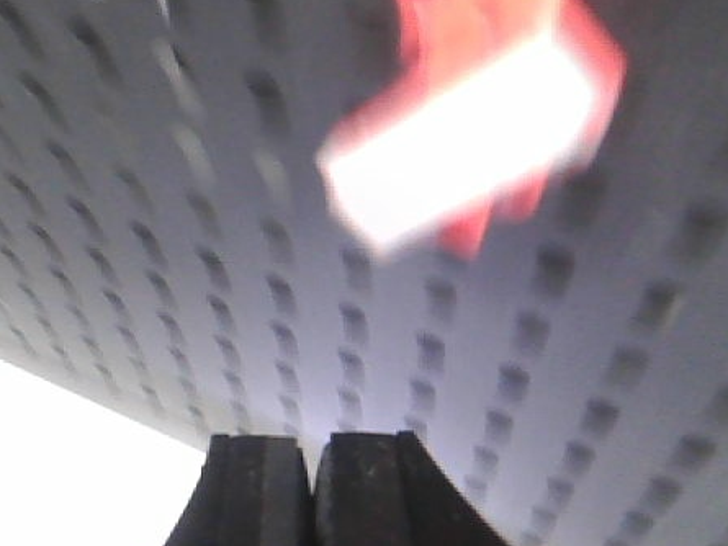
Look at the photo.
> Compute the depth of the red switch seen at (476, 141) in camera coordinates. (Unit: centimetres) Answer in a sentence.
From the viewpoint of this photo, the red switch seen at (476, 141) is 11.4 centimetres away.
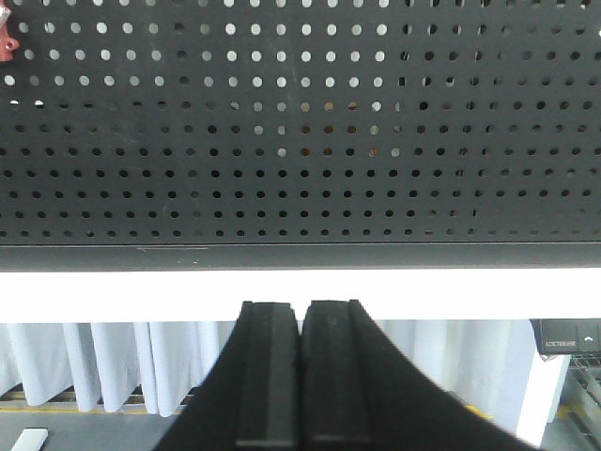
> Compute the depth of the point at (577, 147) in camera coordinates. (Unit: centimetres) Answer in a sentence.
From the viewpoint of this photo, the point at (577, 147) is 33.3 centimetres away.
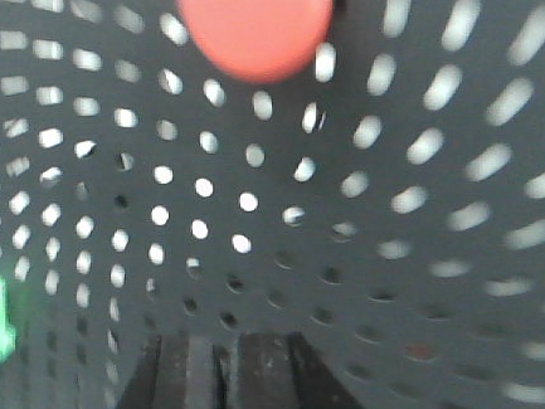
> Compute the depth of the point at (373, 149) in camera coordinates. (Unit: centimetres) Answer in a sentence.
From the viewpoint of this photo, the point at (373, 149) is 19.1 centimetres away.
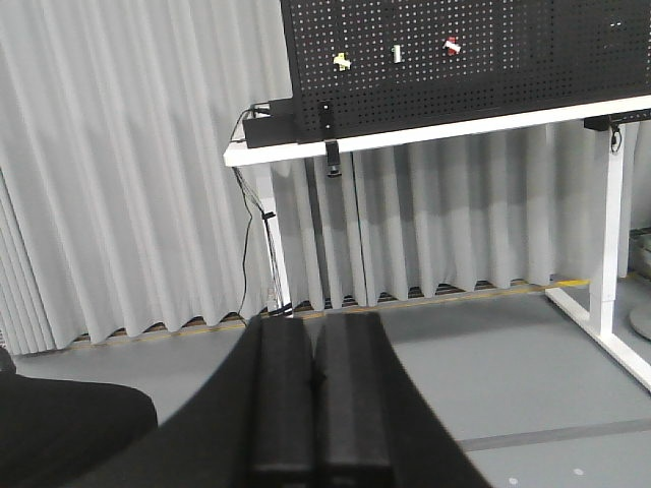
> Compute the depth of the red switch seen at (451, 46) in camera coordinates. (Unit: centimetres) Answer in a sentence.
From the viewpoint of this photo, the red switch seen at (451, 46) is 112.8 centimetres away.
